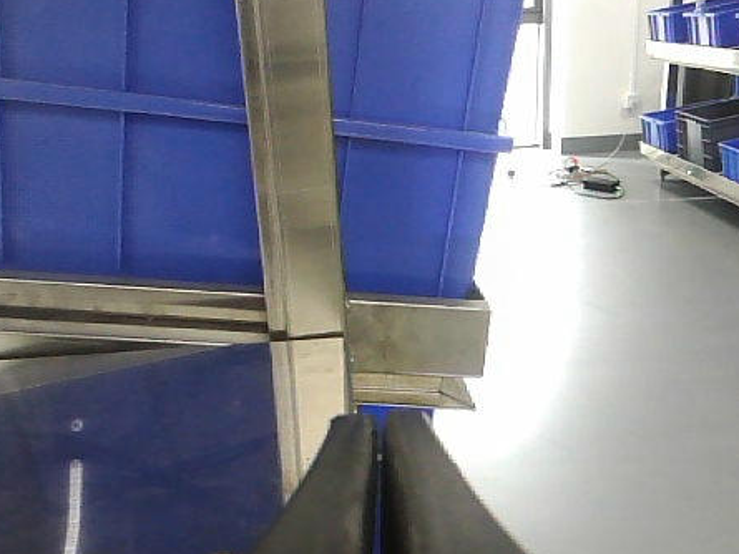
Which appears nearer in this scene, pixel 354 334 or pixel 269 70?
pixel 269 70

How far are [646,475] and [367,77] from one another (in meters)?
1.672

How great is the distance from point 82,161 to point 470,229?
0.344 meters

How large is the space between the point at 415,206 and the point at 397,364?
5.63 inches

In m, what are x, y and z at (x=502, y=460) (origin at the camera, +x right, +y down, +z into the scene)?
(0.350, 0.483, 2.175)

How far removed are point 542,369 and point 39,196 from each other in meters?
2.138

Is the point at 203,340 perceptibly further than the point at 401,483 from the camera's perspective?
Yes

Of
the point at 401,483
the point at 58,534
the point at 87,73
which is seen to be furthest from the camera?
the point at 87,73

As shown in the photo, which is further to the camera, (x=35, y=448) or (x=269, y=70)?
(x=269, y=70)

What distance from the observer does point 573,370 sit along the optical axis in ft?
8.589

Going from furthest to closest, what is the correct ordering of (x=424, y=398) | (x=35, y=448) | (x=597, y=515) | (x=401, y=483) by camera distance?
1. (x=597, y=515)
2. (x=424, y=398)
3. (x=35, y=448)
4. (x=401, y=483)

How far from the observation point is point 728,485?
200.4 centimetres

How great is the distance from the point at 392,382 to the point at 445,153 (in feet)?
0.708

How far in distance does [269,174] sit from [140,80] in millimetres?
152

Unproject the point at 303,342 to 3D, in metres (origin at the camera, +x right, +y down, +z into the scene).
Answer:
(-0.053, 0.052, 0.656)

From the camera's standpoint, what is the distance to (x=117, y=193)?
710mm

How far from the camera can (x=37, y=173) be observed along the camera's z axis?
2.311 feet

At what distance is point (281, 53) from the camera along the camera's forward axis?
597 millimetres

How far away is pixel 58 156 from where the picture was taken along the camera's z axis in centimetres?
70.0

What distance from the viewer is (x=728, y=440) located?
7.197ft

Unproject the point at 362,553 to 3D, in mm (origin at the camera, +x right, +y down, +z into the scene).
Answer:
(-1, 29, 88)

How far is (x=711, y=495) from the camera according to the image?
1973 millimetres

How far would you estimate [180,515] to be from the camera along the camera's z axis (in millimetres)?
440
